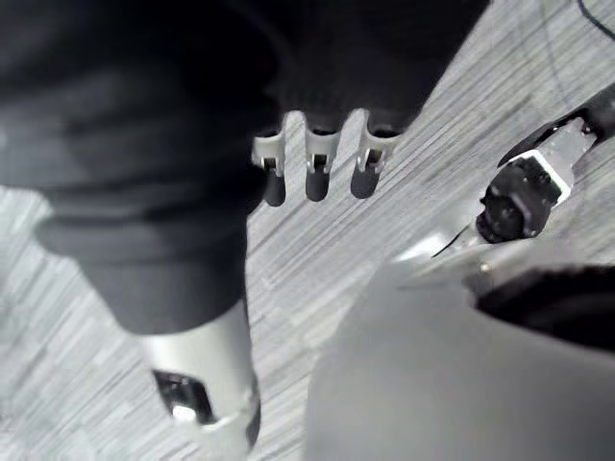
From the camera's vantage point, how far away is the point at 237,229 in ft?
0.216

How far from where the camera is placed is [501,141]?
0.498m

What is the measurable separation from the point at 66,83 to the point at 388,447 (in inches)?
6.59

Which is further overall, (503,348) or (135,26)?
(503,348)

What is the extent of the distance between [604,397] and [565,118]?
20.82 inches

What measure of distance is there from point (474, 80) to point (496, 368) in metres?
0.557

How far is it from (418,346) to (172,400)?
13.8 centimetres

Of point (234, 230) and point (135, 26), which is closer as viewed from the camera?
point (135, 26)

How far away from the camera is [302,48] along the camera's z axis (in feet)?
0.212

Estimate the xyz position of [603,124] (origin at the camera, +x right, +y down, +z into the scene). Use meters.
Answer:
(0.465, -0.178, 0.431)

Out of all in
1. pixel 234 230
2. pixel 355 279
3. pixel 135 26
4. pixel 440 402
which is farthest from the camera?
pixel 355 279

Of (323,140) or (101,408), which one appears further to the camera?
(101,408)

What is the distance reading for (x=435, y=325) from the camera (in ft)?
0.571

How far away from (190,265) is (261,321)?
69.0 cm

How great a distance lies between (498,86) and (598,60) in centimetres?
14.2

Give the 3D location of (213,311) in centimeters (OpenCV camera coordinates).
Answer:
(-2.0, 1.7, 6.9)

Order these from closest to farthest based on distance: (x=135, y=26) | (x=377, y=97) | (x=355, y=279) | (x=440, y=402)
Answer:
(x=135, y=26), (x=377, y=97), (x=440, y=402), (x=355, y=279)

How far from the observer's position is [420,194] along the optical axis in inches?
21.84

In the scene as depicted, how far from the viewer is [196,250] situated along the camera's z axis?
0.198 ft

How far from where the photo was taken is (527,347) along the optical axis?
0.136 m

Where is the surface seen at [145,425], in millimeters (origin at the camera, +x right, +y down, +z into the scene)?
(-481, 582, 906)

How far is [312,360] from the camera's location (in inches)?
26.24

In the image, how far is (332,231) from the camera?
2.076ft
